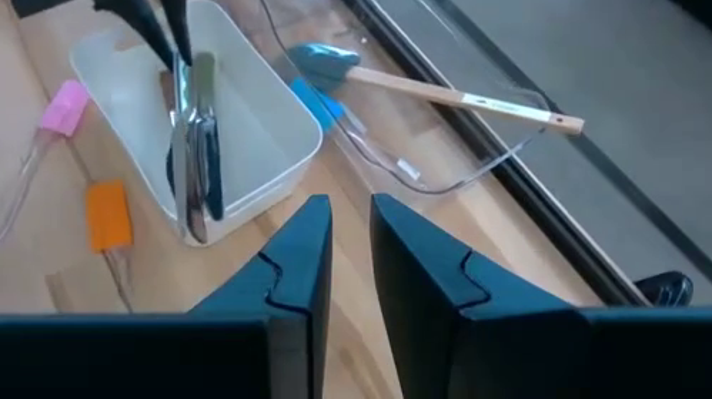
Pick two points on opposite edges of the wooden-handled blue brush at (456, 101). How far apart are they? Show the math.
Real size ~ 27.6 cm
Edge pixels: (291, 60), (579, 132)
Size in pixels = sqrt((579 - 291)**2 + (132 - 60)**2) = 297 px
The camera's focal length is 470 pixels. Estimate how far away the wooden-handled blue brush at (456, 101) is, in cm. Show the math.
Depth = focal length * real size / size in pixels = 470 * 27.6 / 297 = 43.7 cm
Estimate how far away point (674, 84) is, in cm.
192.5
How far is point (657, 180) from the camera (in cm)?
163.4
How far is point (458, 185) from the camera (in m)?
0.463
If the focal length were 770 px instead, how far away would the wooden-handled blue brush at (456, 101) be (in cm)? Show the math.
Depth = focal length * real size / size in pixels = 770 * 27.6 / 297 = 71.6 cm
